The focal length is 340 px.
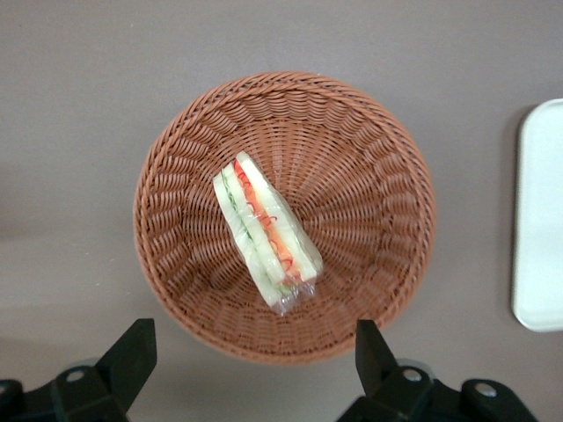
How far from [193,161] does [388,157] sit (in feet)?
0.644

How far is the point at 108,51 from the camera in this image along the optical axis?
344mm

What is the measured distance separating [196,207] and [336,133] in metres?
0.167

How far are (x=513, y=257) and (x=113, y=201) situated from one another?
46.3 cm

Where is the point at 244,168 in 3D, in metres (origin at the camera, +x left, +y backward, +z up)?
(0.038, -0.323, 0.045)

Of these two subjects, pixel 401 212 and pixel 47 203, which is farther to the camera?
pixel 47 203

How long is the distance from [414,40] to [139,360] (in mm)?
372

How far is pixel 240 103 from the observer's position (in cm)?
31.5

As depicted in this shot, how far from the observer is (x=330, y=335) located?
0.371 metres

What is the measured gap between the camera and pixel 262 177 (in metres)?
0.315

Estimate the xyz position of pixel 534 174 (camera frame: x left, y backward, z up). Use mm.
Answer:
(-277, -375, 46)

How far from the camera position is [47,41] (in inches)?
13.44

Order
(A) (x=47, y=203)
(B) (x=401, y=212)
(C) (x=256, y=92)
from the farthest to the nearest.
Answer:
1. (A) (x=47, y=203)
2. (B) (x=401, y=212)
3. (C) (x=256, y=92)

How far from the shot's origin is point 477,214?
0.386m

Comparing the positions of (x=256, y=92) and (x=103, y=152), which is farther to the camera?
(x=103, y=152)

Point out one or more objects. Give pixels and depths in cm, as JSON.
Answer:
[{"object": "round reddish-brown basket", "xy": [369, 158], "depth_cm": 35.6}, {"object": "cream tray", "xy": [541, 229], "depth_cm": 38.8}, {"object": "sandwich", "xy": [264, 230], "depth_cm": 28.9}]

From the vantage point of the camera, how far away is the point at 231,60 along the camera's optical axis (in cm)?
34.8

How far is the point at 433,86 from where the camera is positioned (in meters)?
0.356
